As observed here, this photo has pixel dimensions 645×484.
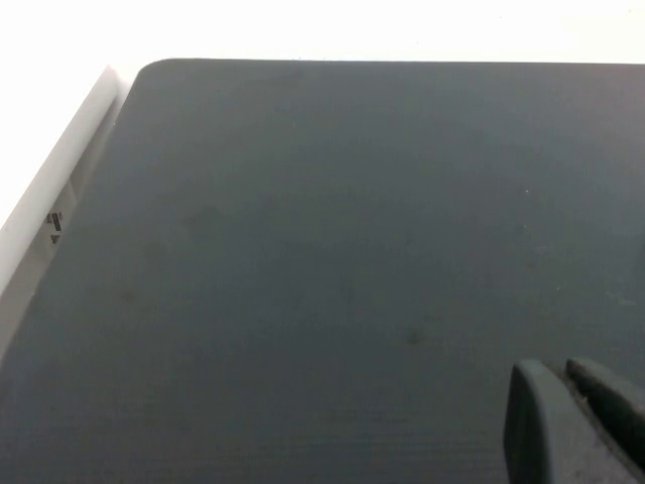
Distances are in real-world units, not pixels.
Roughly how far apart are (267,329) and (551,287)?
162 mm

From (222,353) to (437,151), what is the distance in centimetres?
23.6

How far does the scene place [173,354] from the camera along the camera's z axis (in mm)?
309

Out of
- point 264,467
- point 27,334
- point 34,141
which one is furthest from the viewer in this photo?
point 34,141

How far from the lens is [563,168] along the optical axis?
1.436 ft

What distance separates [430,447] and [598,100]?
1.219 ft

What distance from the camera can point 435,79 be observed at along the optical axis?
0.54 meters

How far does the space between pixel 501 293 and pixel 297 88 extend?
27.5 centimetres

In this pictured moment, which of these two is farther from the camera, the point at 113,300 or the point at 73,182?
the point at 73,182

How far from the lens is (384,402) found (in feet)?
0.94

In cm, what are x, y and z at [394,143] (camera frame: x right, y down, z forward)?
(5.8, -8.1, 46.1)

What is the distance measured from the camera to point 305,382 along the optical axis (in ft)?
0.97

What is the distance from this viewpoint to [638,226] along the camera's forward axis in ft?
1.28

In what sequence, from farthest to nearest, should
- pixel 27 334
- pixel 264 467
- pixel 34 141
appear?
1. pixel 34 141
2. pixel 27 334
3. pixel 264 467

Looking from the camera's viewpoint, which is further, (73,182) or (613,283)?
(73,182)

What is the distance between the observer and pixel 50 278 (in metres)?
0.35

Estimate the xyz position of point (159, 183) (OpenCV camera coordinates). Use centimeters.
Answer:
(-11.0, -4.6, 42.1)

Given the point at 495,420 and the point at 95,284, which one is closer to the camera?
the point at 495,420

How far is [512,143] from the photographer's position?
46.2 cm

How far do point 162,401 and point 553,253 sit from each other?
240 millimetres

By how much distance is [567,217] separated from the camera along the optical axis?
396mm

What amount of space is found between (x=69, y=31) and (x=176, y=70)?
11.3 cm

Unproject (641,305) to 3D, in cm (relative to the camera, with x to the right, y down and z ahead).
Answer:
(17.7, 3.0, 33.7)
